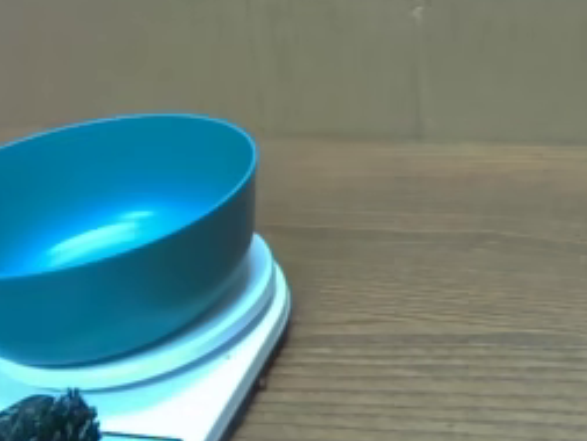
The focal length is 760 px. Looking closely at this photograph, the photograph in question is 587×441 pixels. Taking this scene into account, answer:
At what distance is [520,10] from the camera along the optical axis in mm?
563

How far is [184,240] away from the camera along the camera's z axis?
344 mm

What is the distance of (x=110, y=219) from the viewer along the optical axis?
476mm

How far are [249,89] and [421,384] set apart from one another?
387 mm

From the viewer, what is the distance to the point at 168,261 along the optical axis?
345 mm

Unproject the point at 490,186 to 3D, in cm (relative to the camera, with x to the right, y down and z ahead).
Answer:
(14.7, -2.5, 54.8)

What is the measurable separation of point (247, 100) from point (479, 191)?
251mm

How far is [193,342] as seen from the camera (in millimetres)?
377

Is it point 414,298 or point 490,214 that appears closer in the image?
point 414,298

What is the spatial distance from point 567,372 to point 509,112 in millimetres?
295

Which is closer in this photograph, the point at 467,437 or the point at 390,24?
the point at 467,437

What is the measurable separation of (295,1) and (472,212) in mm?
247

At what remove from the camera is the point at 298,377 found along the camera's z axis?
400 mm

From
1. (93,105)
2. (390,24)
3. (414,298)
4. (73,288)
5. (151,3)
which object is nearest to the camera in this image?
(73,288)

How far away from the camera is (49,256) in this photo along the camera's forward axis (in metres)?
0.460

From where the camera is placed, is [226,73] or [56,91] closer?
[226,73]

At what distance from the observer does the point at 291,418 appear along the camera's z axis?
376 mm

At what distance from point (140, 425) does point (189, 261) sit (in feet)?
0.245

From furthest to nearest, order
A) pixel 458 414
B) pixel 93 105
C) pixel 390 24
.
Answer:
pixel 93 105 → pixel 390 24 → pixel 458 414

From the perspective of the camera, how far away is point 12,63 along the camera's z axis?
785 millimetres

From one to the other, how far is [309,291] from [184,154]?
109 mm

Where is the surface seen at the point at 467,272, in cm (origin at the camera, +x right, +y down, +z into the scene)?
(10.7, 3.2, 45.5)

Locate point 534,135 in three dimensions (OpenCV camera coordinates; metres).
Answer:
(0.201, -0.070, 0.604)
